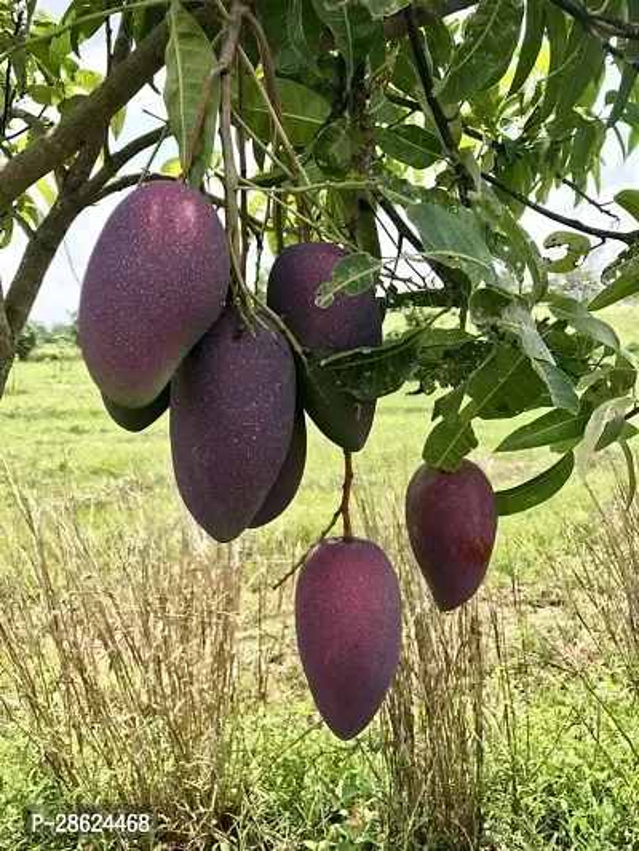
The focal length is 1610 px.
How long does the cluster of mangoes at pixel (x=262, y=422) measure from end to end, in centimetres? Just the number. 33.4
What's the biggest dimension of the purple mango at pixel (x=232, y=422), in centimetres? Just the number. 14.2
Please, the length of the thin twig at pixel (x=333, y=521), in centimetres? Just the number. 10.7
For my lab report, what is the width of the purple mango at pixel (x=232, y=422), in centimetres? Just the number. 7.5
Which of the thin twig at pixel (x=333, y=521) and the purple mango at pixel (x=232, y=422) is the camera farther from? thin twig
